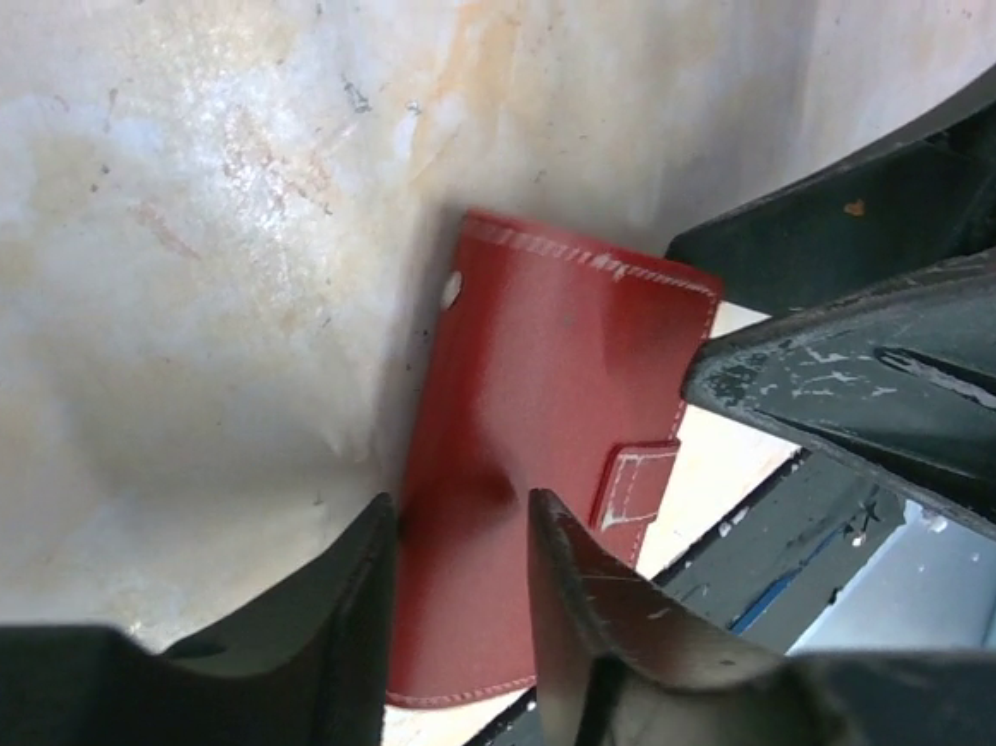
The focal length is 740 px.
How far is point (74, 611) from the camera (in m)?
0.12
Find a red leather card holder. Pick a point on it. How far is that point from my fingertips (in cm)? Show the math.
Where the fingertips would meet: at (466, 508), depth: about 14.9 cm
Red leather card holder: at (573, 330), depth: about 15.0 cm
Ahead = object depth - fingertip depth = 15.0 - 14.9 = 0.1 cm
Right of the fingertips: about 2.2 cm
Down from the fingertips: about -3.6 cm
Distance = sqrt(ahead^2 + right^2 + down^2) = sqrt(0.1^2 + 2.2^2 + (-3.6)^2) = 4.2 cm
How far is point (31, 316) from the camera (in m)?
0.10
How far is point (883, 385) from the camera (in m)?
0.14
